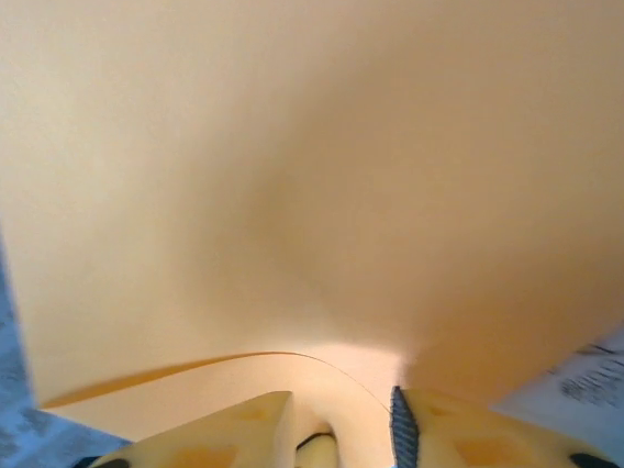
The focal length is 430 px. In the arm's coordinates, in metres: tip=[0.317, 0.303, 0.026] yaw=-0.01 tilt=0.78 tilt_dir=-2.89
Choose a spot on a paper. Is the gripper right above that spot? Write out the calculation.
Paper: pixel (620, 396)
Spot straight below the gripper: (390, 366)
Gap right in the image: about 0.041 m
Gap up in the image: about 0.026 m (measured in the arm's xy plane; from this camera angle, the point appears below the landing spot)
Image right, in the arm's axes = (cos(yaw), sin(yaw)) = (cos(-0.01), sin(-0.01)) = (1.000, -0.010)
Image up, in the arm's axes = (-sin(yaw), cos(yaw)) = (0.010, 1.000)
Move = gap right * image right + gap up * image up = 0.041 * (1.000, -0.010) + 0.026 * (0.010, 1.000) = (0.041, 0.026) m
Target = tip + move = (0.317, 0.303) + (0.041, 0.026) = (0.358, 0.329) m
Length of the move = sqrt(0.041^2 + 0.026^2) = 0.049 m
Lined up (within 0.02 m)? 0.049 >= 0.02, so no
